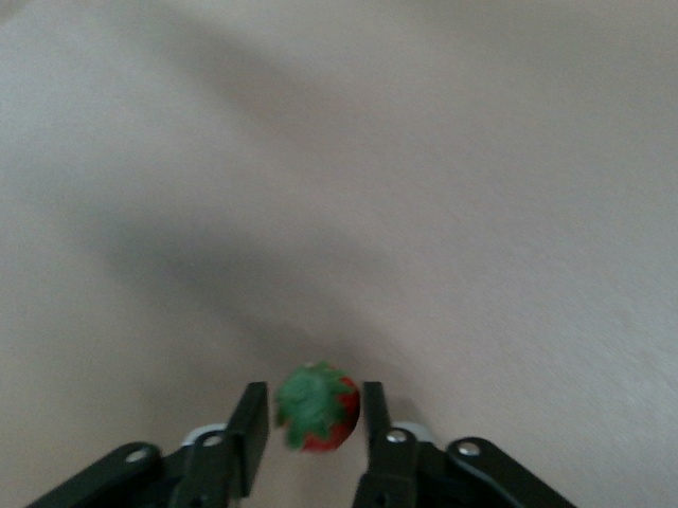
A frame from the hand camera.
> Not the length, the width: how wide is the strawberry near [319, 397]? Give it in metres.
about 0.029 meters
> distance from camera to the strawberry near [319, 397]? Give it in metres.
about 0.140 meters
